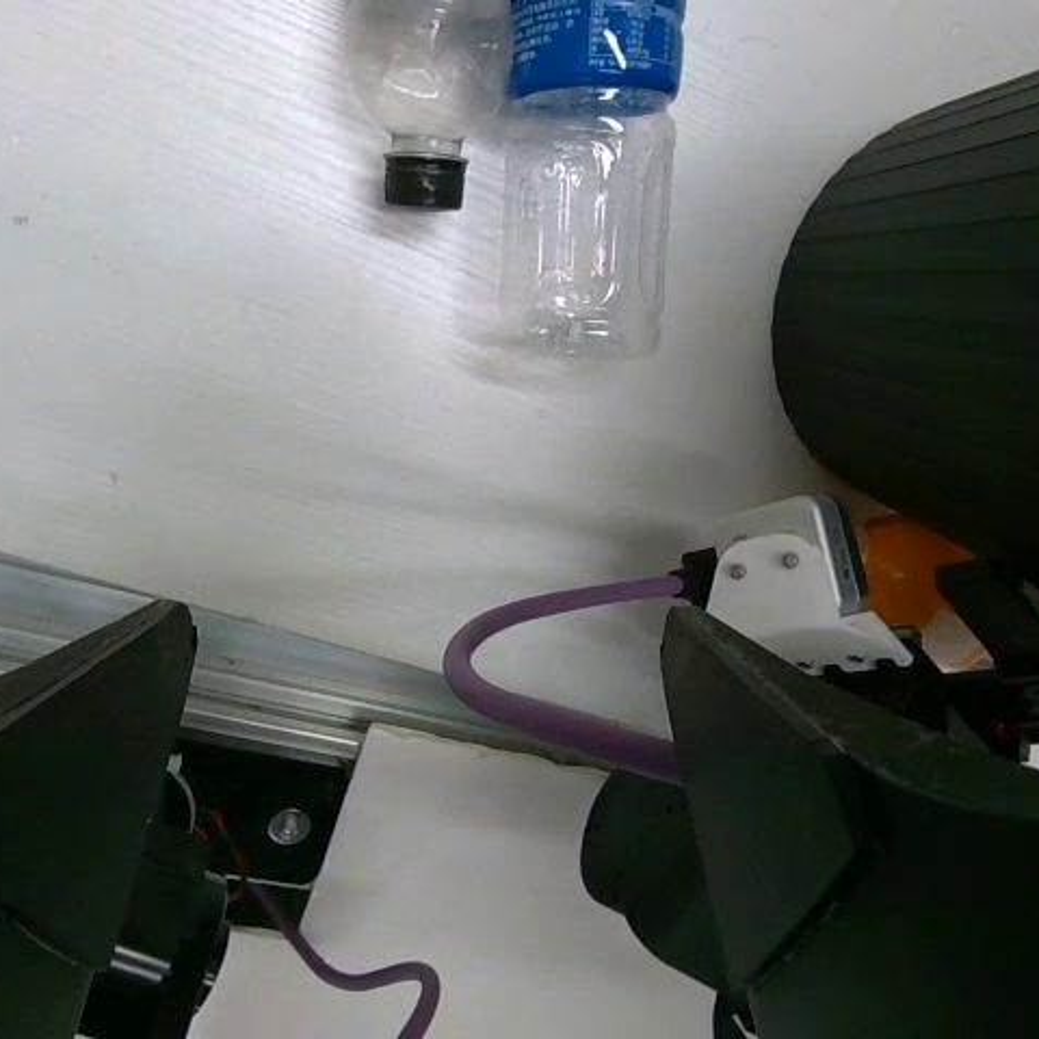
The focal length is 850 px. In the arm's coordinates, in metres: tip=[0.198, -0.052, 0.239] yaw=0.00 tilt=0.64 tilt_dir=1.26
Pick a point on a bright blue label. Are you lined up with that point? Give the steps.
Bright blue label: pixel (568, 42)
Spot straight below the gripper: (326, 425)
Offset right in the picture ≈ 0.081 m
Offset up in the picture ≈ 0.137 m
Picture right, in the arm's axes = (cos(yaw), sin(yaw)) = (cos(0.00), sin(0.00)) = (1.000, 0.000)
Picture up, in the arm's axes = (-sin(yaw), cos(yaw)) = (0.000, 1.000)
Move = offset right × picture right + offset up × picture up = 0.081 × (1.000, 0.000) + 0.137 × (0.000, 1.000) = (0.081, 0.137) m
New position = tip + move = (0.198, -0.052) + (0.081, 0.137) = (0.279, 0.085) m
Length of the move = √(0.081² + 0.137²) = 0.159 m
Lined up (within 0.02 m)? 0.159 ≥ 0.02, so no
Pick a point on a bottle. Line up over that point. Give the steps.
Bottle: pixel (423, 59)
Spot straight below the gripper: (326, 425)
Offset right in the picture ≈ 0.034 m
Offset up in the picture ≈ 0.132 m
Picture right, in the arm's axes = (cos(yaw), sin(yaw)) = (cos(0.00), sin(0.00)) = (1.000, 0.000)
Picture up, in the arm's axes = (-sin(yaw), cos(yaw)) = (0.000, 1.000)
Move = offset right × picture right + offset up × picture up = 0.034 × (1.000, 0.000) + 0.132 × (0.000, 1.000) = (0.034, 0.132) m
New position = tip + move = (0.198, -0.052) + (0.034, 0.132) = (0.232, 0.080) m
Length of the move = √(0.034² + 0.132²) = 0.136 m
Already lined up (within 0.02 m)? 0.136 ≥ 0.02, so no
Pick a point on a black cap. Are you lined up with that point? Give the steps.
Black cap: pixel (423, 182)
Spot straight below the gripper: (326, 425)
Offset right in the picture ≈ 0.036 m
Offset up in the picture ≈ 0.094 m
Picture right, in the arm's axes = (cos(yaw), sin(yaw)) = (cos(0.00), sin(0.00)) = (1.000, 0.000)
Picture up, in the arm's axes = (-sin(yaw), cos(yaw)) = (0.000, 1.000)
Move = offset right × picture right + offset up × picture up = 0.036 × (1.000, 0.000) + 0.094 × (0.000, 1.000) = (0.036, 0.094) m
New position = tip + move = (0.198, -0.052) + (0.036, 0.094) = (0.234, 0.042) m
Length of the move = √(0.036² + 0.094²) = 0.101 m
Lined up (within 0.02 m)? 0.101 ≥ 0.02, so no
